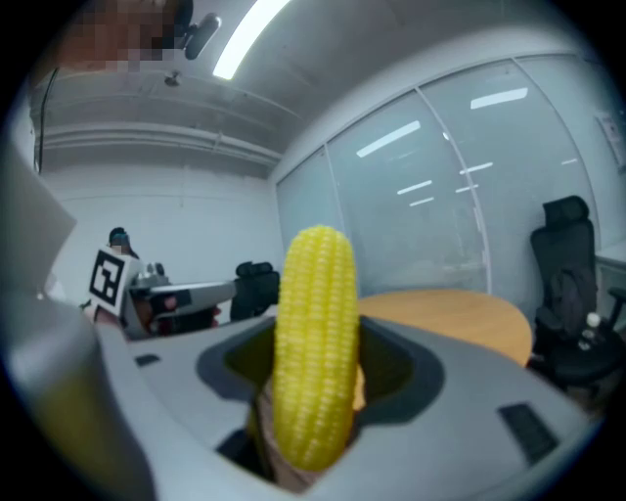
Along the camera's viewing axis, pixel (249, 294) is 1.67 metres out.
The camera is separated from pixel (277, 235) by 2.33 metres.
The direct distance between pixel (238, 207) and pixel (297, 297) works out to 2.39 metres.
